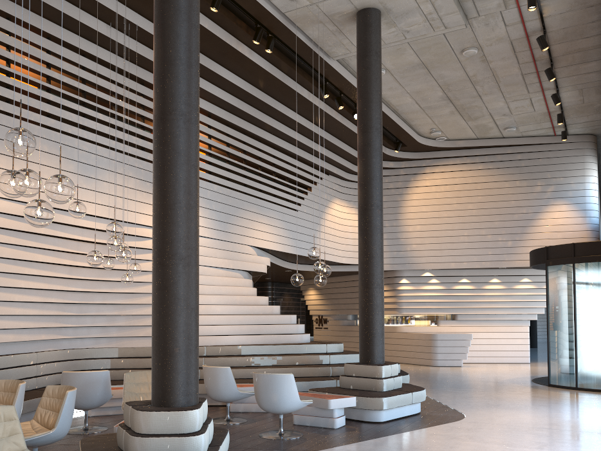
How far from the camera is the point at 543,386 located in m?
11.0

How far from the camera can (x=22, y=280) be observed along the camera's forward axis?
291 inches

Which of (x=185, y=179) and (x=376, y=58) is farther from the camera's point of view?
(x=376, y=58)

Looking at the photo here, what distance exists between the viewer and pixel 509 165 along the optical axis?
51.6ft

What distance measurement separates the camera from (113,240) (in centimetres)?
568

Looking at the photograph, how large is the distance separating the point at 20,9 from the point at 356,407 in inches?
265

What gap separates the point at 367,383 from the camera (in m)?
7.84

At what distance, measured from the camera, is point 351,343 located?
18322 millimetres

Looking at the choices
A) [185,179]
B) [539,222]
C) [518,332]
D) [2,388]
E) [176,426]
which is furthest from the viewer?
[518,332]

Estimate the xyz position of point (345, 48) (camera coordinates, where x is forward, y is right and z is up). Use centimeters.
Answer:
(1020, 76, 301)

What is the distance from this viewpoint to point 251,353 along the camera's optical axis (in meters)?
9.64

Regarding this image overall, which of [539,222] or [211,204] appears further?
[539,222]

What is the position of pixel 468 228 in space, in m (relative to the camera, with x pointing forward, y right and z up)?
(15.78, 4.60, -0.09)

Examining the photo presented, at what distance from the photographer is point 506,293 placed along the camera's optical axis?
16.3 m

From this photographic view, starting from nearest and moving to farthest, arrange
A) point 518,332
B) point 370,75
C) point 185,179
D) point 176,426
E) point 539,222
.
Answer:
point 176,426 < point 185,179 < point 370,75 < point 539,222 < point 518,332

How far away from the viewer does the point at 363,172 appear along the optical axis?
28.1ft

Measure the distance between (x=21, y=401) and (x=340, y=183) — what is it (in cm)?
1165

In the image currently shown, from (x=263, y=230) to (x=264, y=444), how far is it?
22.0ft

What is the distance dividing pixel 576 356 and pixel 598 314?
870mm

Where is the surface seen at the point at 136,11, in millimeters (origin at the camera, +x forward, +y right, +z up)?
(8479, -2346, 3031)

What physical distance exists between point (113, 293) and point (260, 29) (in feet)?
15.7

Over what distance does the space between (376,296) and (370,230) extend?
0.98 metres

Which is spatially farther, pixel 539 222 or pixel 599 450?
pixel 539 222
